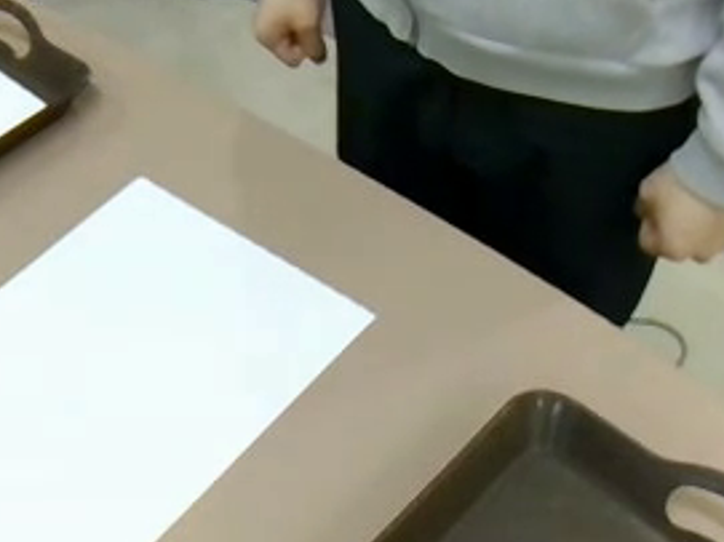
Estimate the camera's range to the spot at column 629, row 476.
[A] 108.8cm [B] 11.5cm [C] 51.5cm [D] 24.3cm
C
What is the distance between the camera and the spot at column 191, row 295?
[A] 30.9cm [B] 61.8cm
B
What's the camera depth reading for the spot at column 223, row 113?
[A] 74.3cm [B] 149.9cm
A
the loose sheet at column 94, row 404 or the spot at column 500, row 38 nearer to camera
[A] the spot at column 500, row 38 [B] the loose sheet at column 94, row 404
B
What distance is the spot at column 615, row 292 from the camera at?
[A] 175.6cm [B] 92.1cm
B
